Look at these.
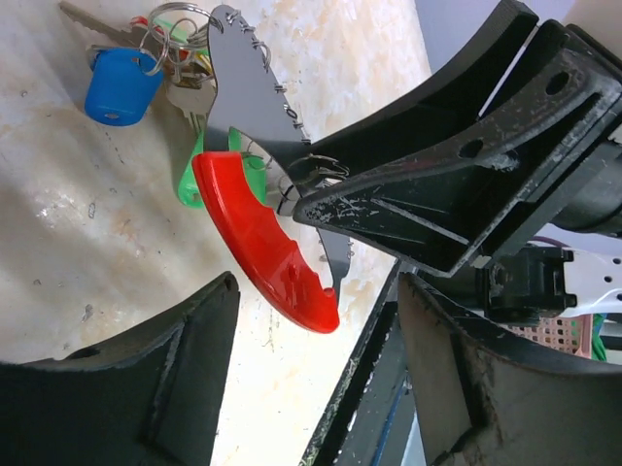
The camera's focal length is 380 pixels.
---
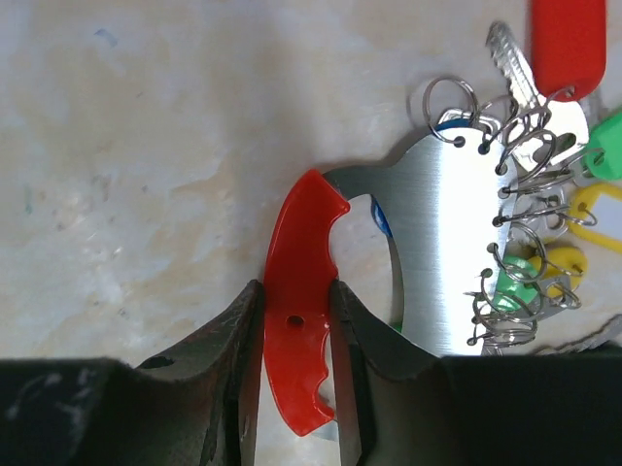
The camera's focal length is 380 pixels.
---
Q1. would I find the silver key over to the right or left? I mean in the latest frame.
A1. right

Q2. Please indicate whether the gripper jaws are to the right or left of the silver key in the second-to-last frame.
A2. right

